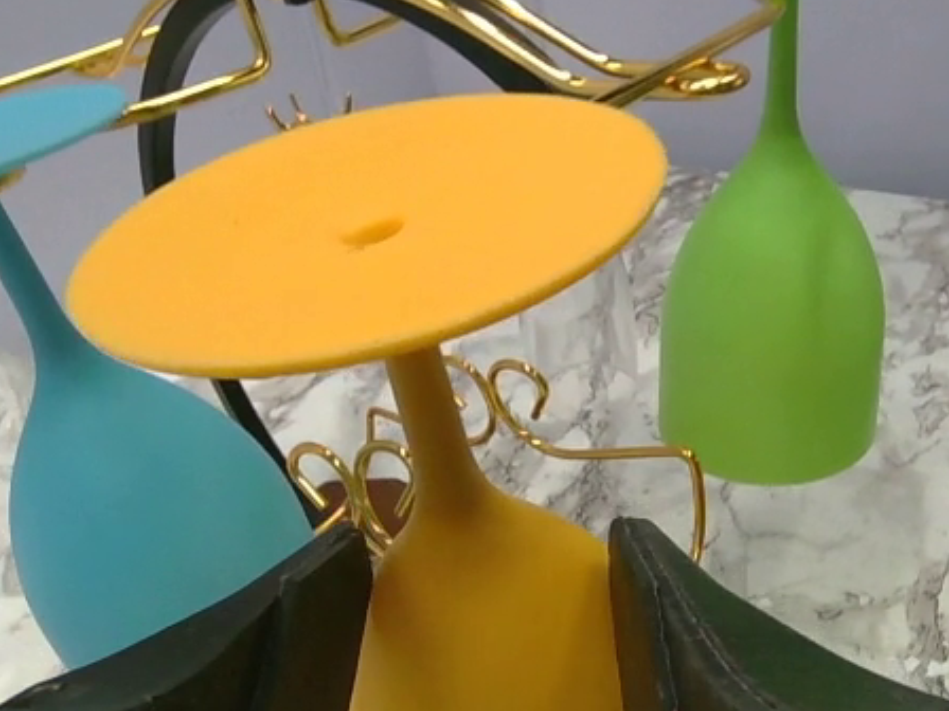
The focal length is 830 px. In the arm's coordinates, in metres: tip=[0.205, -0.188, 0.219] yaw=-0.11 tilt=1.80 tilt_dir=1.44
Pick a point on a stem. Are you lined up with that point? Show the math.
Stem: pixel (450, 481)
Where the gripper would land if lowered vertically: (486, 537)
Gap right in the picture ≈ -0.002 m
Gap up in the picture ≈ -0.008 m (as if seen from straight overhead; perspective puts the point's pixel above the landing spot)
Picture right, in the arm's axes = (cos(yaw), sin(yaw)) = (cos(-0.11), sin(-0.11)) = (0.994, -0.110)
Picture up, in the arm's axes = (-sin(yaw), cos(yaw)) = (0.110, 0.994)
Move = gap right · picture right + gap up · picture up = -0.002 · (0.994, -0.110) + (-0.008) · (0.110, 0.994) = (-0.003, -0.008) m
Target = tip + move = (0.205, -0.188) + (-0.003, -0.008) = (0.202, -0.196) m
Length of the move = √((-0.003)² + (-0.008)²) = 0.009 m
Lined up (within 0.02 m)? 0.009 < 0.02, so yes
